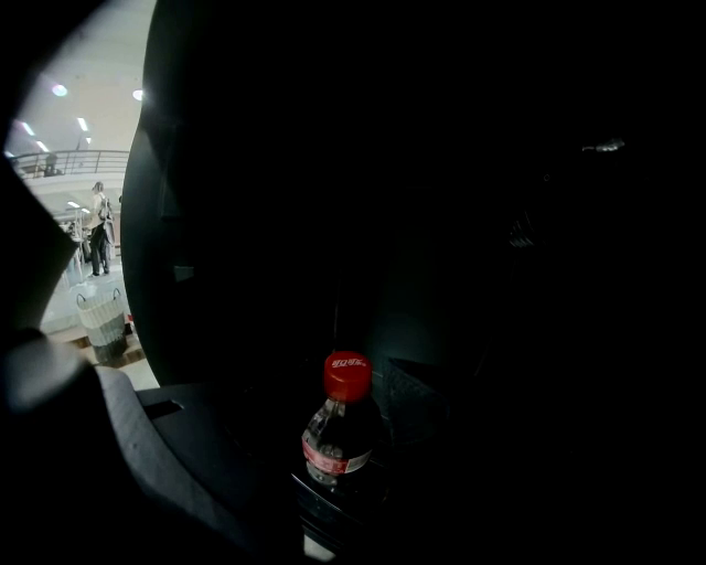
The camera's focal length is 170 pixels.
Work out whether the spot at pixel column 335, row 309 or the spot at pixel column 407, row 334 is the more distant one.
spot at pixel column 335, row 309
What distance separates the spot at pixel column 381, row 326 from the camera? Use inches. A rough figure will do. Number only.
11
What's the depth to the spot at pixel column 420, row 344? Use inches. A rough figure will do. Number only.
10
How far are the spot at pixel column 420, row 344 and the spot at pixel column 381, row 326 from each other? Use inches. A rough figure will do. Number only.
3
